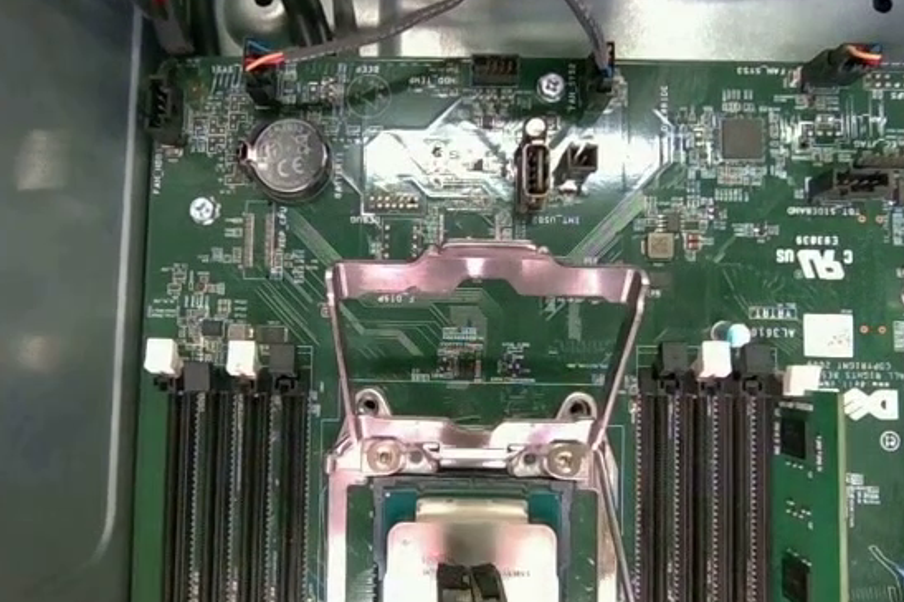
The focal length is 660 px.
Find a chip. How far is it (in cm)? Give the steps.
Position in the image: (739, 134)
Edge pixels: (721, 138), (762, 138)
Size in pixels = 762 - 721 = 41 px
True size ≈ 1.1 cm
Depth = focal length * true size / size in pixels = 660 * 1.1 / 41 = 17.7 cm
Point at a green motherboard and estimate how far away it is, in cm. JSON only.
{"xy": [780, 214], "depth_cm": 17.5}
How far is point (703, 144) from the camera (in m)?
0.177
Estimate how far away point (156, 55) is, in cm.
18.1
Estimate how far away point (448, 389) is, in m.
0.175
